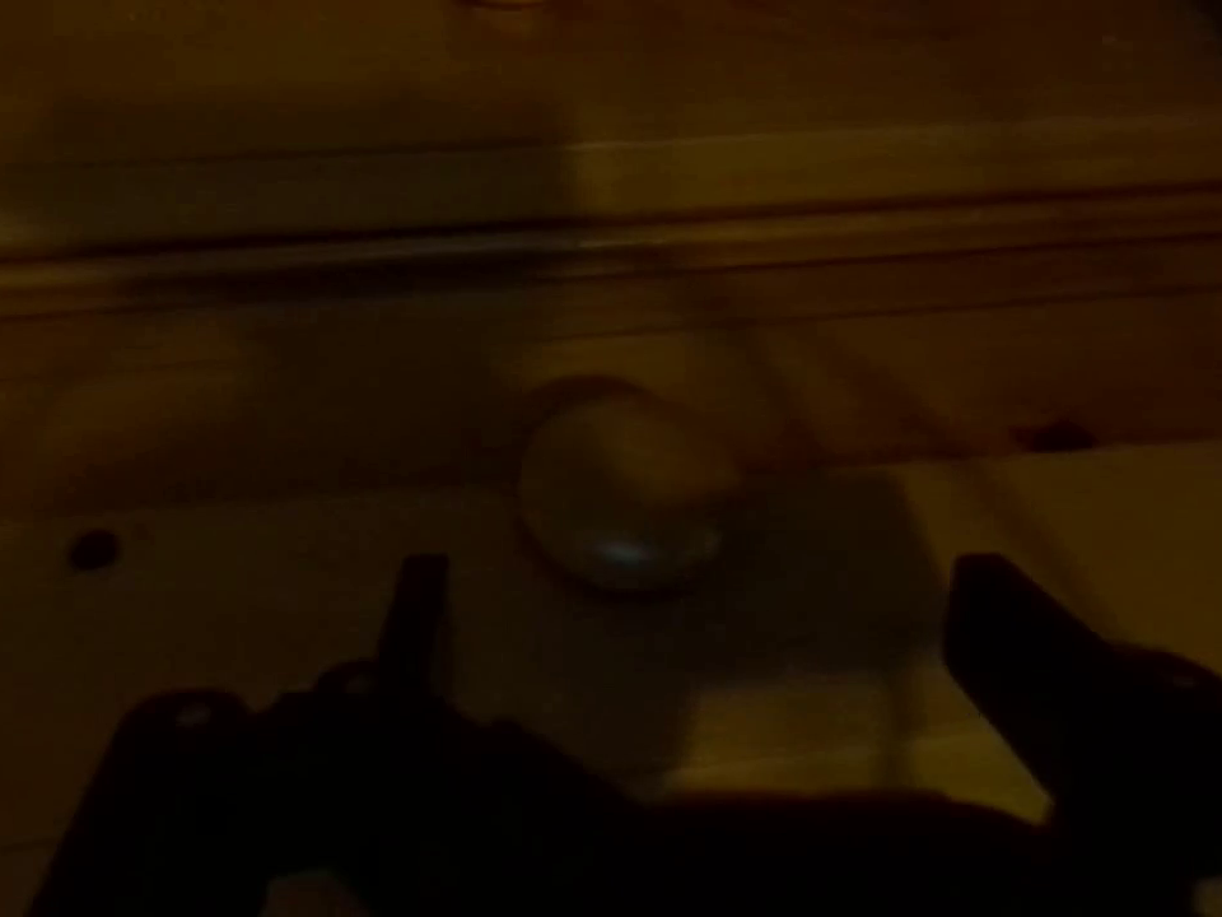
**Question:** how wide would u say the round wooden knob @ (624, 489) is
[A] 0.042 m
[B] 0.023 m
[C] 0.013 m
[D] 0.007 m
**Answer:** A

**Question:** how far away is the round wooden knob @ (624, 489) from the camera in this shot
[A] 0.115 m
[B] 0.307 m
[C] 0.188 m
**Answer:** C

